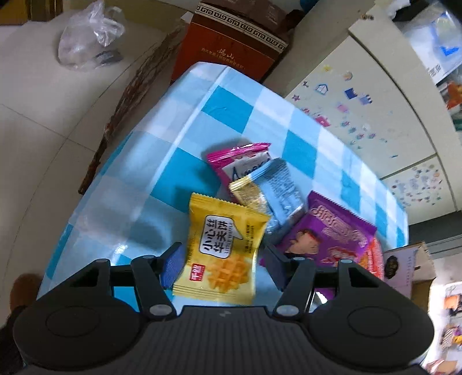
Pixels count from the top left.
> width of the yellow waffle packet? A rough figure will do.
Roughly 57 mm.
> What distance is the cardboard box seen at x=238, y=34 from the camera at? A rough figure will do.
Roughly 347 mm.
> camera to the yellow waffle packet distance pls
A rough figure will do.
Roughly 167 mm.
